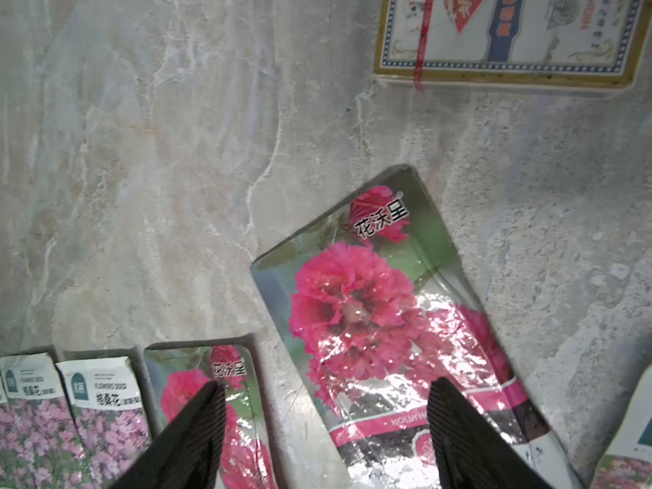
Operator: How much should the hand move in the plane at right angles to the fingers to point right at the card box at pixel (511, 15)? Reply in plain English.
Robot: 72 mm right and 102 mm up, then it's aligned.
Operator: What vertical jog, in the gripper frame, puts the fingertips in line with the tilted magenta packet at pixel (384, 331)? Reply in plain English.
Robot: For the arm to point straight at the tilted magenta packet at pixel (384, 331), its up/down shift in the gripper's own frame is 34 mm down.
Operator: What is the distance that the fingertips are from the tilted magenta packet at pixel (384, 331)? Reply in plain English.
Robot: About 78 mm.
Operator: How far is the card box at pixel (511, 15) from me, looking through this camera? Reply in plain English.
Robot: 115 mm from the camera.
